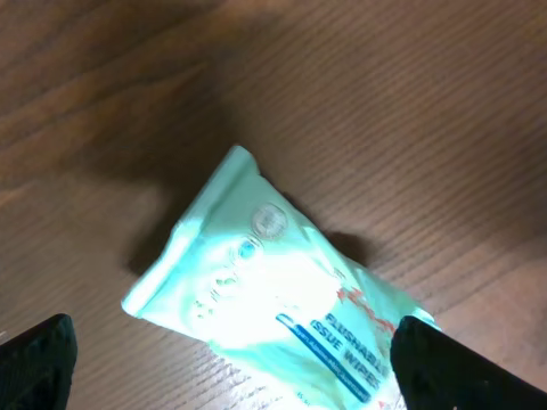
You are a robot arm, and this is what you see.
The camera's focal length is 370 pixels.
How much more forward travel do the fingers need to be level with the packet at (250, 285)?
Roughly 5.6 cm

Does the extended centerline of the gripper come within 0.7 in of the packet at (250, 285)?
No

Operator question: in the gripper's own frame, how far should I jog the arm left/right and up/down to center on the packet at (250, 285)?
0.9 cm to the right, 2.8 cm down

